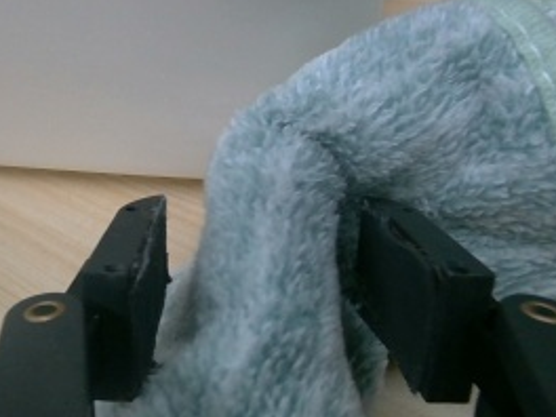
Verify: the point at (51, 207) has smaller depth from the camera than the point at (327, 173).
No
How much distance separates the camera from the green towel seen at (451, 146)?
Approx. 0.088 m
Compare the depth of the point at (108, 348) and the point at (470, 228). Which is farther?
The point at (470, 228)
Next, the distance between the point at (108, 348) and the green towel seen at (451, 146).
Approx. 0.070 m
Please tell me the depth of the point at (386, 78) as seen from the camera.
Approx. 0.084 m
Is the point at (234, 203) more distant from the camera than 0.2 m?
No
